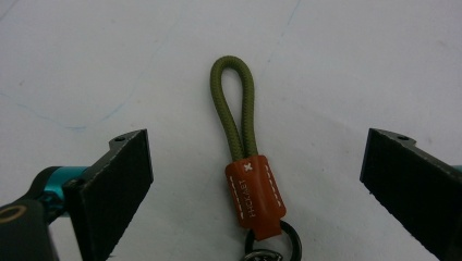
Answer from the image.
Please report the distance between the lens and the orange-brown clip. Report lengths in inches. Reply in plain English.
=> The camera is 4.5 inches from the orange-brown clip.
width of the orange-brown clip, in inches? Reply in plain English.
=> Just about 0.9 inches.
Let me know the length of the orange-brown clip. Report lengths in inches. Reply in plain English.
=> I'd guess 1.5 inches.
